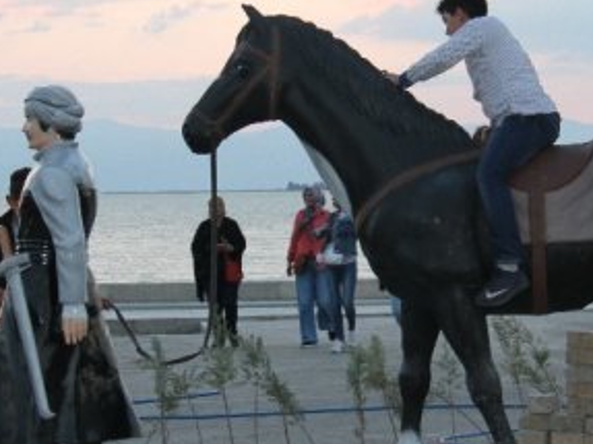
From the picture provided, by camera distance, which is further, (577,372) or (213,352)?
(213,352)

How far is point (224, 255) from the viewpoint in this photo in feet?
80.0

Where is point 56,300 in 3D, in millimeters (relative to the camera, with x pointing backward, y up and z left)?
(-9663, -366, 1114)

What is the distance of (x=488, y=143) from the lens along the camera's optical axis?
9396mm

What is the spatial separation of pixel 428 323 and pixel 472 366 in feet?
1.42

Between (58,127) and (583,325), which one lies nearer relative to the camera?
(58,127)

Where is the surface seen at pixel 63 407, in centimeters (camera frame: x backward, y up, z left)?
(-959, -86, 108)

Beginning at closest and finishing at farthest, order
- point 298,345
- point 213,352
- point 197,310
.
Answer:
point 213,352, point 298,345, point 197,310

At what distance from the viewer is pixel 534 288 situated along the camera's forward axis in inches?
370

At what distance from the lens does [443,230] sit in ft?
31.1

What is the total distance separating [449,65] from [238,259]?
50.2 ft

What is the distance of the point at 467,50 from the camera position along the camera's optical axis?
9.57 metres

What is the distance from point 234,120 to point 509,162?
4.35 ft

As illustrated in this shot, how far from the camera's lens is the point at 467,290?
9.48m

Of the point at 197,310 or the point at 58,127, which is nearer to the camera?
the point at 58,127

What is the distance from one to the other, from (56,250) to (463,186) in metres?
1.89

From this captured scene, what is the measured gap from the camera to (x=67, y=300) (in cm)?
944

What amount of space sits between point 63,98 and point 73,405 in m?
1.45

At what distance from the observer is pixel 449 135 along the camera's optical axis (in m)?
9.76

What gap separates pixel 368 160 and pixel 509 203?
0.74 meters

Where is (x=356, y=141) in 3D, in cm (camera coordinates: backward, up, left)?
(-967, 38, -28)

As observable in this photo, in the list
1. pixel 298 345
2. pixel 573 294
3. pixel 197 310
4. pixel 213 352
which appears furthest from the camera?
pixel 197 310

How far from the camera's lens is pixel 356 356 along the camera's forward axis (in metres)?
12.6
